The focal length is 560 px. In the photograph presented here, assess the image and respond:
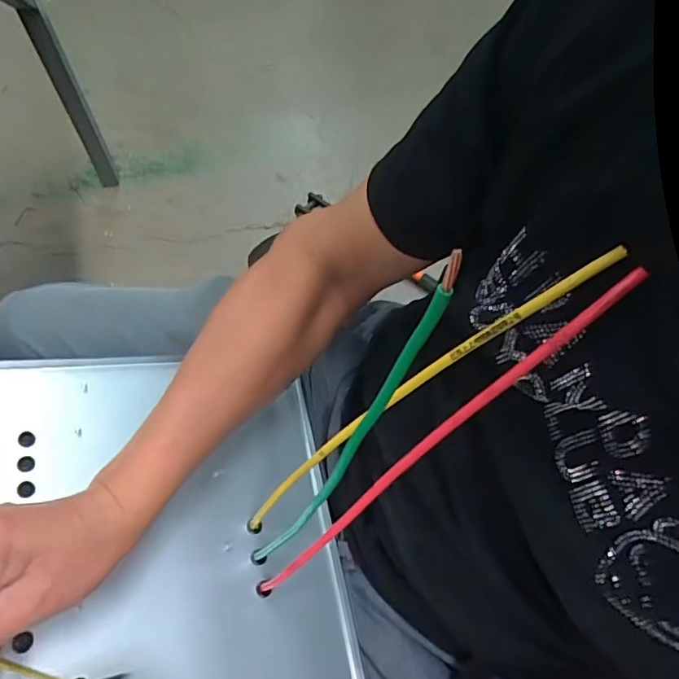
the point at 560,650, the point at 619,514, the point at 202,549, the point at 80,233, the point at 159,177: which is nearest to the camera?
the point at 619,514

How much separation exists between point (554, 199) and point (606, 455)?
0.132 metres

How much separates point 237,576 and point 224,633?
4.2 centimetres

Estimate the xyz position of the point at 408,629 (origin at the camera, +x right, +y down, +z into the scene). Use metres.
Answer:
(0.056, 0.236, 0.453)

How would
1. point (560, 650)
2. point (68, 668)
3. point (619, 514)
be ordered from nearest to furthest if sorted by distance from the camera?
point (619, 514) → point (560, 650) → point (68, 668)

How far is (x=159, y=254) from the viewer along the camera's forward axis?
1.310 meters

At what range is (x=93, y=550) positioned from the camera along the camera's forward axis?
0.335 m

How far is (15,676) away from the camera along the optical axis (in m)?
0.366

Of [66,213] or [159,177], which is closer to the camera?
[66,213]

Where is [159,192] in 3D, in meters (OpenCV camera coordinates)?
(-0.457, -0.374, 1.416)

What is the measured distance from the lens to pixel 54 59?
1.022 metres

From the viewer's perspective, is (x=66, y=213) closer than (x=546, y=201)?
No

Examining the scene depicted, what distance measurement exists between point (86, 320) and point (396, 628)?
16.38 inches

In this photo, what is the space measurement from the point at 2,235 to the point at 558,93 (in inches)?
54.09

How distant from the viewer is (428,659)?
443 mm

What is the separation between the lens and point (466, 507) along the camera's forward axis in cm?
35.6

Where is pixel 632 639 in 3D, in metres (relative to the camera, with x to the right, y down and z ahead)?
(0.151, 0.155, 0.287)

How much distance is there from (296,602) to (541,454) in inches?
9.91

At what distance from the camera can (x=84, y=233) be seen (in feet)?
4.250

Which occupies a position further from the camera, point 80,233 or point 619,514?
point 80,233

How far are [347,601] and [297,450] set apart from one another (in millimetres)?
136

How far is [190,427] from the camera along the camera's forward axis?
38.7cm

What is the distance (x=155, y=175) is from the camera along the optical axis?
1456mm
